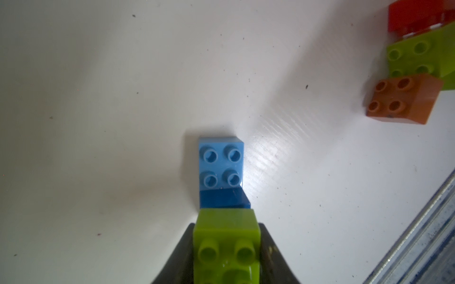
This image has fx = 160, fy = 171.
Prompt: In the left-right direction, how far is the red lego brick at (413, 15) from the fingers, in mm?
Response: right by 139 mm

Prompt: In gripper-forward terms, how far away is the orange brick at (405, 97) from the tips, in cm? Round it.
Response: 6 cm

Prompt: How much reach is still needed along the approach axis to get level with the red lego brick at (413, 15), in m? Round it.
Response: 0.08 m

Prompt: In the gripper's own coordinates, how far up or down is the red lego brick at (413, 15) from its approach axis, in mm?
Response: up by 113 mm

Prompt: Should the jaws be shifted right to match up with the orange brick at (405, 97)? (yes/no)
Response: yes

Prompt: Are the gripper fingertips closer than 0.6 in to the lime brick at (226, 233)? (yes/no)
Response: no

